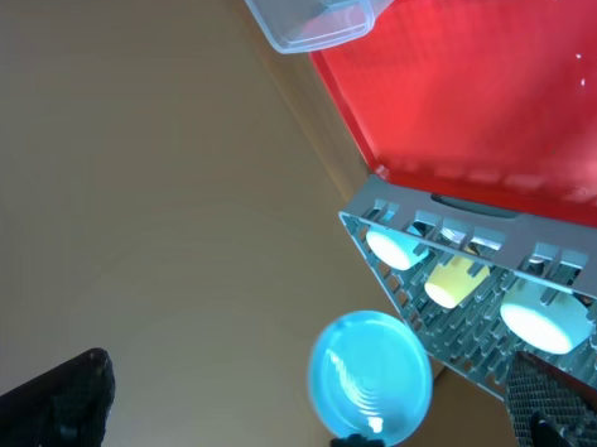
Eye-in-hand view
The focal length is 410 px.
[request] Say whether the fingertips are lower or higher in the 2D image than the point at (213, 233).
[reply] In the 2D image, the fingertips appear lower than the point at (213, 233).
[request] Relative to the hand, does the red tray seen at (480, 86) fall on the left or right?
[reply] Horizontally, the red tray seen at (480, 86) is offset from the gripper to the right.
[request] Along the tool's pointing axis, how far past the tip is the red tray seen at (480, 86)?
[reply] Projected onto the approach axis, the distance from the fingertips to the red tray seen at (480, 86) comes to 40.1cm.
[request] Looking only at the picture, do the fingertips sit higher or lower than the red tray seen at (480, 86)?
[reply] In the picture, the fingertips appear lower than the red tray seen at (480, 86).
